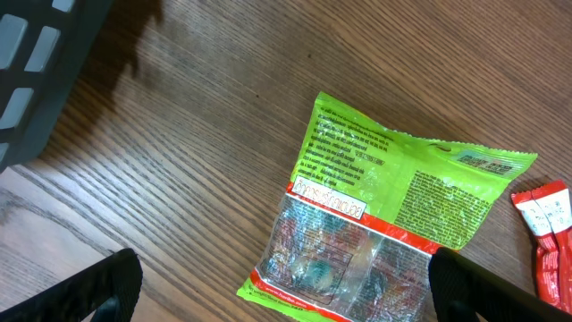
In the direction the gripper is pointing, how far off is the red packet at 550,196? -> 4.0 inches.
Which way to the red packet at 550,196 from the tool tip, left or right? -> Right.
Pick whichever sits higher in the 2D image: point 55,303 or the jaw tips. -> The jaw tips.
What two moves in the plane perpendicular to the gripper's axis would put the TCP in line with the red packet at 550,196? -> 7.4 inches to the right; 1.5 inches down.
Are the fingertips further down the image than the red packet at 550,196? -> Yes.
